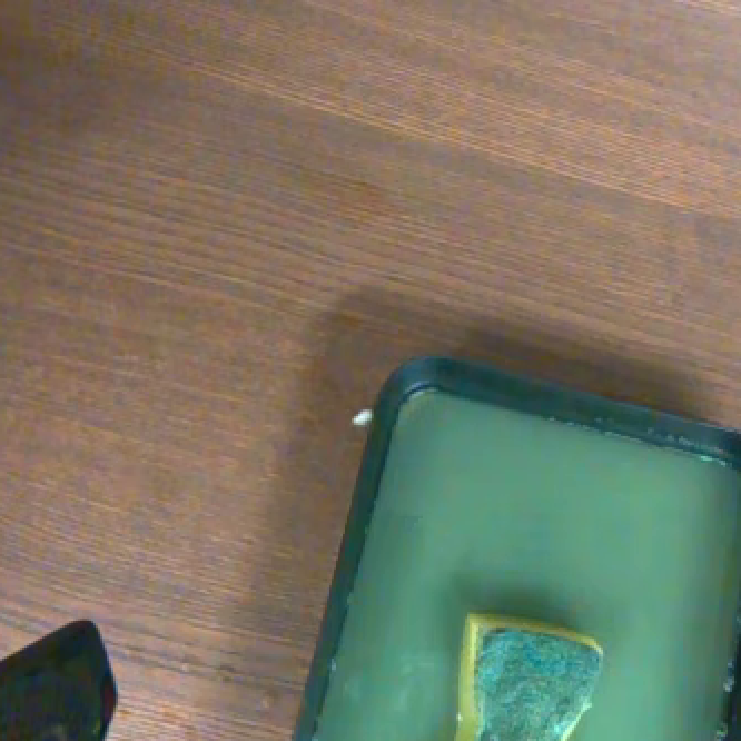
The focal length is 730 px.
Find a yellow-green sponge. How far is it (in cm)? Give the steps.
Pixel: (530, 664)
Endpoints: (459, 706), (573, 728)
Size in the image = √((573 - 459)² + (728 - 706)²) = 116 px
Actual size ≈ 4.7 cm
Distance from the camera = focal length · actual size / size in the image = 730 · 4.7 / 116 = 29.6 cm
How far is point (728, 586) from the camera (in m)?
0.330
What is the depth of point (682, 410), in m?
0.349
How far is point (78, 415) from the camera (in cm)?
31.9
